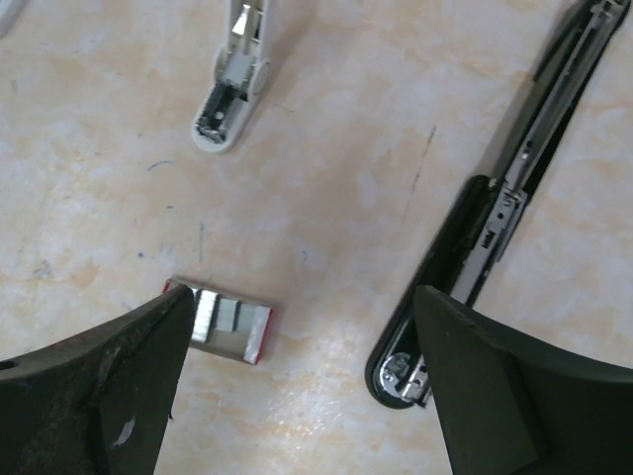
Query: How far back from the lens is the spot at pixel (334, 121)? Tell me briefly.
Result: 24.8 centimeters or so.
Query: Find out if the spot at pixel (534, 19) is farther than 39 centimeters from the camera
(yes/no)
Result: No
Query: How far away from the viewer does the spot at pixel (70, 121) sit? Tell me briefly.
Result: Looks like 24.2 centimeters.
Query: Could you tell me how far apart the spot at pixel (123, 283) and the spot at pixel (70, 121) really are? Tell me briefly.
Result: About 10.8 centimeters.
Query: What's the range from the camera to the spot at pixel (123, 283)? Tell me briefly.
Result: Somewhere near 24.3 centimeters.
Query: Can you tell how far the spot at pixel (541, 136) is from the camera? Tell me briefly.
Result: Maybe 22.5 centimeters.
Query: What's the distance between the spot at pixel (334, 121) and the spot at pixel (534, 19)? Tell me briefly.
Result: My estimate is 14.9 centimeters.
